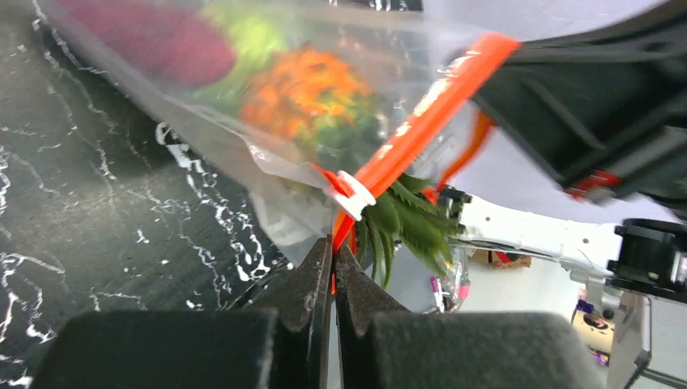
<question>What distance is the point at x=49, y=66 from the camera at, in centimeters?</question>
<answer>Roughly 25.2 centimeters</answer>
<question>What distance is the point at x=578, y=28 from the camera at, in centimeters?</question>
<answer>Roughly 54.7 centimeters</answer>
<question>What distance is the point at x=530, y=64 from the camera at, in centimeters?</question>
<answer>Roughly 15.8 centimeters</answer>
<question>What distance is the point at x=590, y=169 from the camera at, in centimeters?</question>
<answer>Roughly 16.5 centimeters</answer>
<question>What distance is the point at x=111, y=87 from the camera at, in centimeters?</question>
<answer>Roughly 28.4 centimeters</answer>
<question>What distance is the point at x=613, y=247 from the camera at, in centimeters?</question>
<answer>Roughly 43.6 centimeters</answer>
